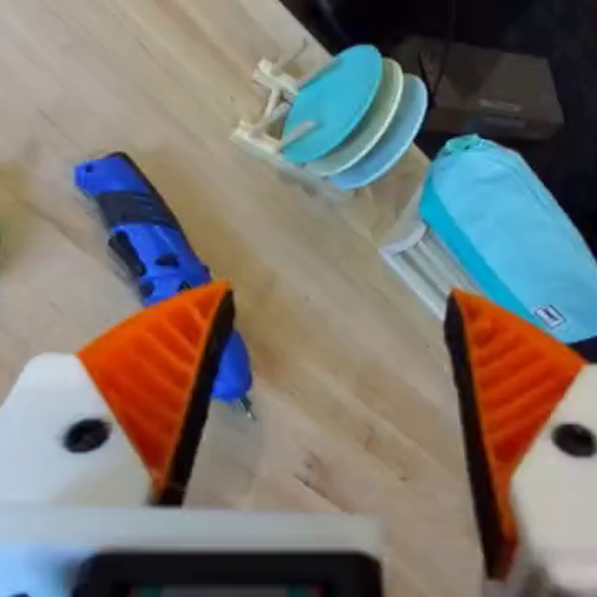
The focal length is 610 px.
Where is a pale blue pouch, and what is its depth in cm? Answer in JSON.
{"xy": [511, 232], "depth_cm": 53.7}
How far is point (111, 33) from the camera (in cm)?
49.3
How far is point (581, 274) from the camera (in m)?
0.539
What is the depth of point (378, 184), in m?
0.617
